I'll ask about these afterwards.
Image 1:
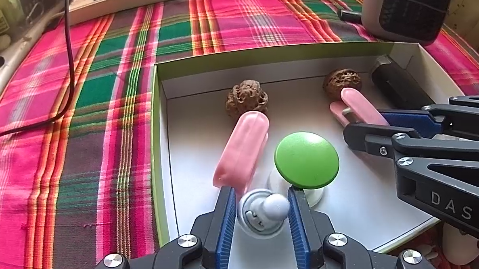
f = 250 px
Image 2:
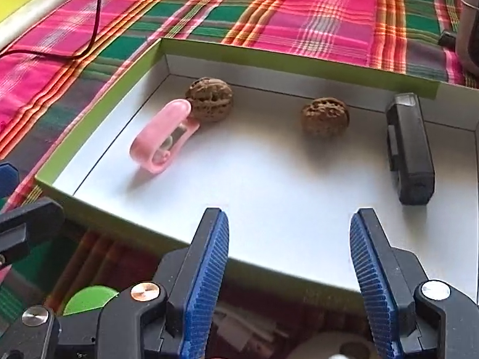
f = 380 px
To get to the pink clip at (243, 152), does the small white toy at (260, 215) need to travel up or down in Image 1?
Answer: up
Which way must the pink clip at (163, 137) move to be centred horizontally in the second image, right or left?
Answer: right
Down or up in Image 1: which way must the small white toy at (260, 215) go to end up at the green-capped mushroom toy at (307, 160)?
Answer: up
